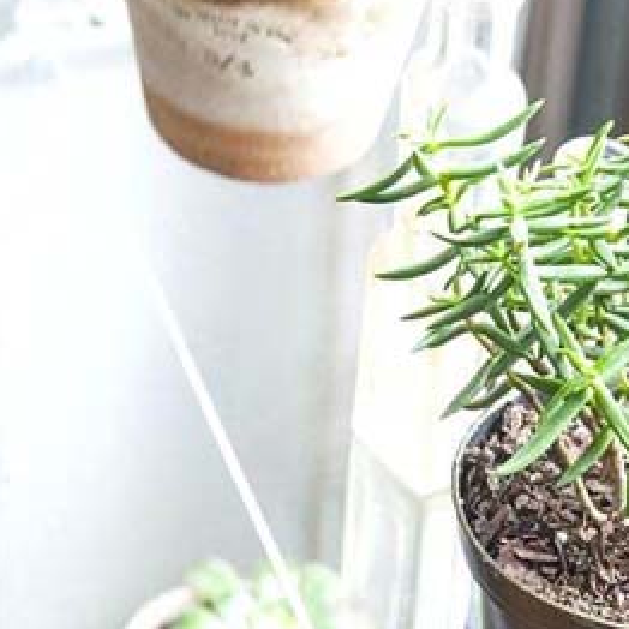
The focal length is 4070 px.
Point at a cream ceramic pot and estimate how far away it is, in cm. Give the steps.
Location: (272, 30)
Endpoints: (130, 18), (416, 25)
Span in pixels = √((416 − 130)² + (25 − 18)²) = 286 px
Physical span ≈ 9.4 cm
Distance = focal length × physical span / span in pixels = 4070 × 9.4 / 286 = 133.8 cm
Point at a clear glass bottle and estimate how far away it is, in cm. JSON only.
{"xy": [428, 380], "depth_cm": 142.4}
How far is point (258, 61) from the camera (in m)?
1.333
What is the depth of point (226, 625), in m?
1.619
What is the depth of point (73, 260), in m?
1.609
